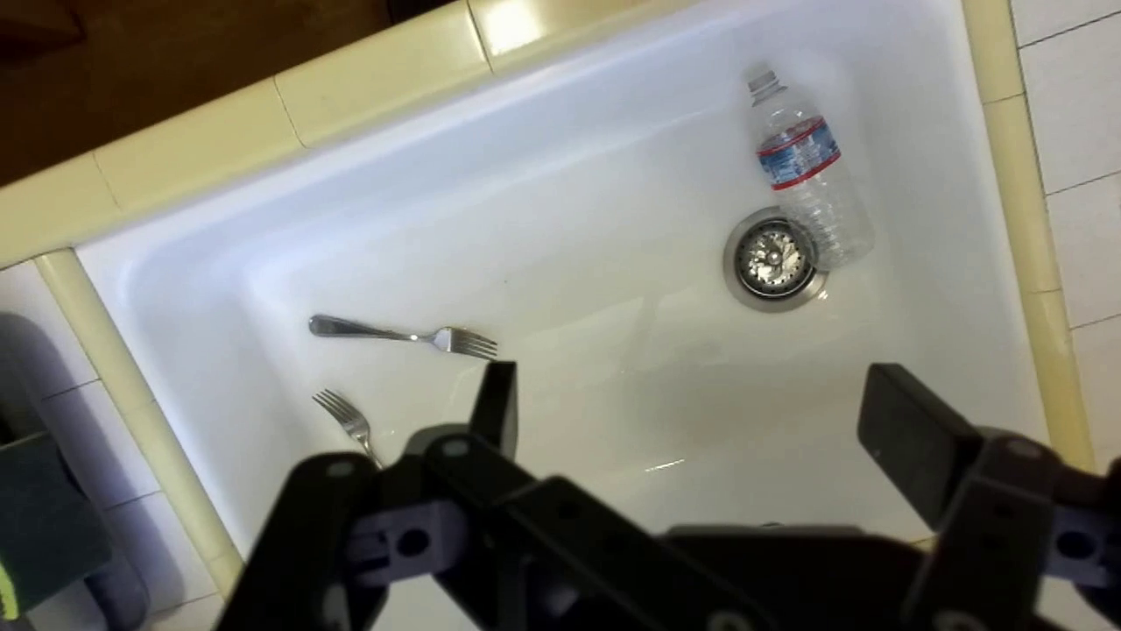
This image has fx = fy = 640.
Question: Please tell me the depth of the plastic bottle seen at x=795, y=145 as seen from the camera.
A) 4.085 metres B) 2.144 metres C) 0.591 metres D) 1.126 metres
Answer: C)

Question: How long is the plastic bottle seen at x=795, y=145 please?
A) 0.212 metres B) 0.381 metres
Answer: A)

